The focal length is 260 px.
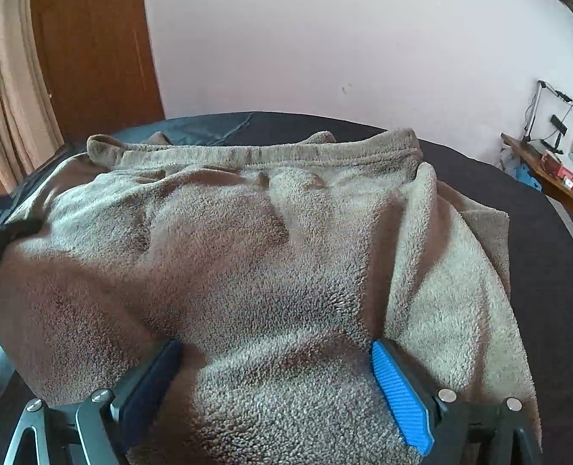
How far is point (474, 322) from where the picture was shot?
0.292 ft

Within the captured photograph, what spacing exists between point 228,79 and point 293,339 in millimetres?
1690

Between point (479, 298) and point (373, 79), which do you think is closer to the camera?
point (479, 298)

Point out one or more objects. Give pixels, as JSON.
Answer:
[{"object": "dark bed cover", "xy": [547, 266]}]

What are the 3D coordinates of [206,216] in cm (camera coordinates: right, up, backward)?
(-4.9, 1.0, -15.9)

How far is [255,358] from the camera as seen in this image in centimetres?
9.2

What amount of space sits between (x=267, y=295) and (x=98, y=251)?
0.11m

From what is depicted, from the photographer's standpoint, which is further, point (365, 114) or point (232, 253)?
point (365, 114)

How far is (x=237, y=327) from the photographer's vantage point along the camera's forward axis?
0.11m

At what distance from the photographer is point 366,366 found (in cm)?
9.4

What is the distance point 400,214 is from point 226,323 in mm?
116

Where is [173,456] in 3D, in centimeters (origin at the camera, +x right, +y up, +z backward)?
(-3.9, -7.7, -6.2)

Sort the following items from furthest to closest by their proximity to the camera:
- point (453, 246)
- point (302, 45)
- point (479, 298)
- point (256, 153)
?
point (302, 45)
point (256, 153)
point (453, 246)
point (479, 298)

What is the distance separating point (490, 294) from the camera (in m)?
0.10

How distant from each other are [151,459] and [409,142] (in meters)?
0.27

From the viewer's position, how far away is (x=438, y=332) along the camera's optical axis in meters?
0.10

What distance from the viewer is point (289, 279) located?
121 millimetres

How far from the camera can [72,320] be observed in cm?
9.2
